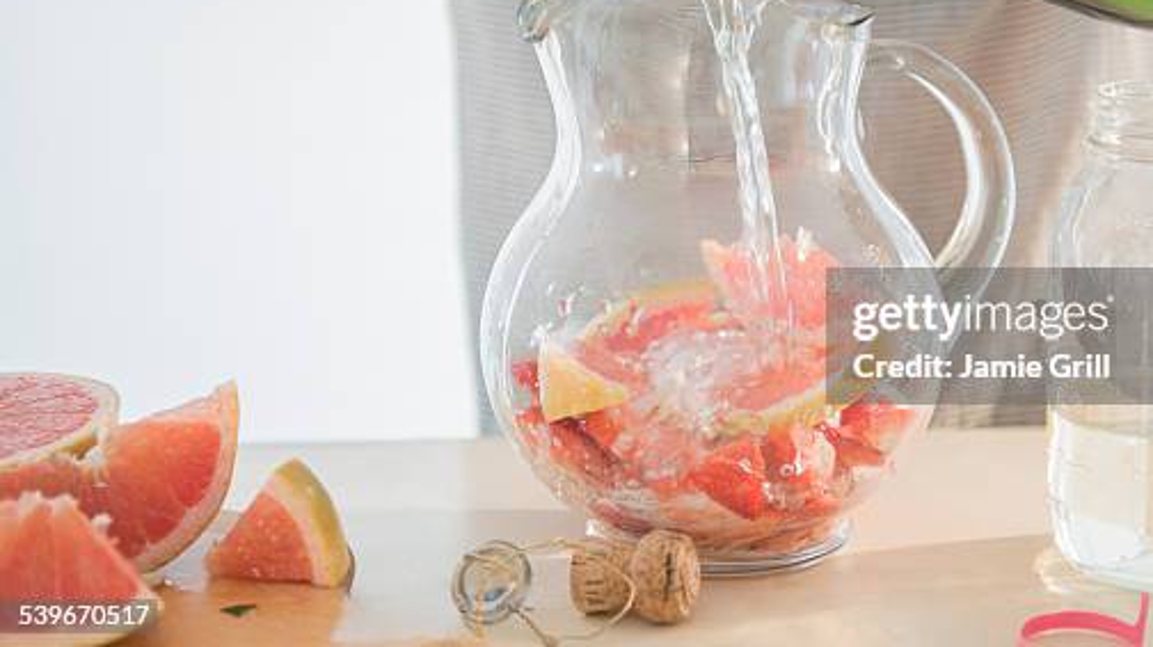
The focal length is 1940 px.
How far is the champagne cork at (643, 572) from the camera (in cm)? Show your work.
Edge pixels: (569, 577), (701, 577)
Physical size ~ 6.3 cm
Size in the image = 701 - 569 = 132 px
Depth = focal length * physical size / size in the image = 1940 * 6.3 / 132 = 92.6 cm
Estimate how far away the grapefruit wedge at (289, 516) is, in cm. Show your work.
Edge pixels: (206, 561), (354, 561)
Physical size ~ 7.4 cm
Size in the image = 354 - 206 = 148 px
Depth = focal length * physical size / size in the image = 1940 * 7.4 / 148 = 97.0 cm
